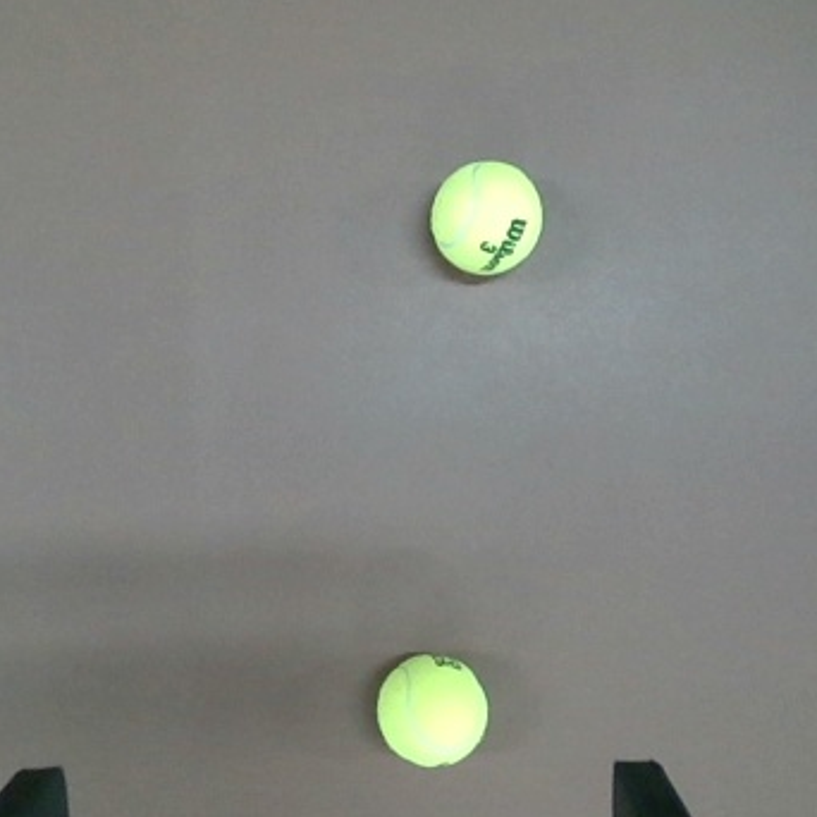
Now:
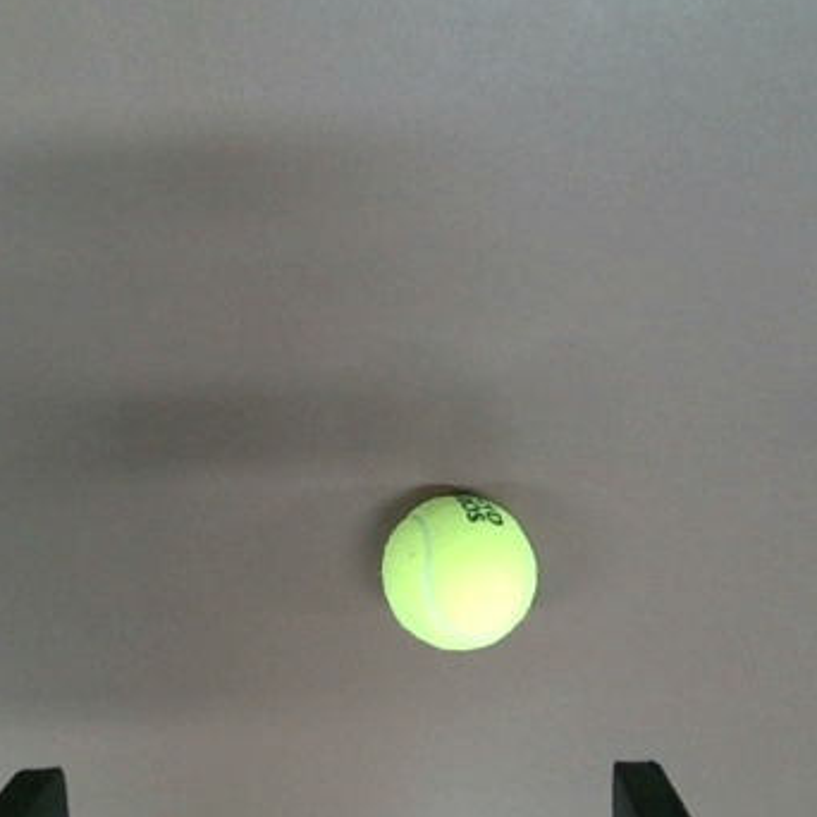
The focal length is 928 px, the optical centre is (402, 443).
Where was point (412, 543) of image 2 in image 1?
[397, 682]
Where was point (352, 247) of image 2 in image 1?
[358, 486]
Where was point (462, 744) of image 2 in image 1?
out of view
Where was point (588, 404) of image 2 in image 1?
[519, 591]
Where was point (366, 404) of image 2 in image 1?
[367, 593]
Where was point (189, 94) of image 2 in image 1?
[259, 394]
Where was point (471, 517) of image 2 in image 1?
[438, 663]
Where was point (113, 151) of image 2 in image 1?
[210, 428]
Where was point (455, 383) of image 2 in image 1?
[427, 577]
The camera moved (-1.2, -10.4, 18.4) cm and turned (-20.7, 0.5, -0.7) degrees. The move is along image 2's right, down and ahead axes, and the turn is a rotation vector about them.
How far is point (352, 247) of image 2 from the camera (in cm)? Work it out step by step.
Same point in image 1: (358, 486)
Lens distortion: small
With the camera's turn undone = (358, 486) rotated by (20.7, -0.5, 0.7) degrees = (349, 140)
Shift in y = 140 - 247 = -107 px
Pixels from centre = 140 - 443 = -303 px
Depth = (focal length × move down - pixels from centre × move ahead) / shift = (928 × (-10.4) - (-303) × 18.4) / (-107) = (-9651.2 - (-5575.2)) / (-107) = -4076 / (-107) = 38.1 cm
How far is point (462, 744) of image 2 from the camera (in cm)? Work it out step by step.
Same point in image 1: out of view, so can't triangulate
Depth by eye ≈ 48.5 cm
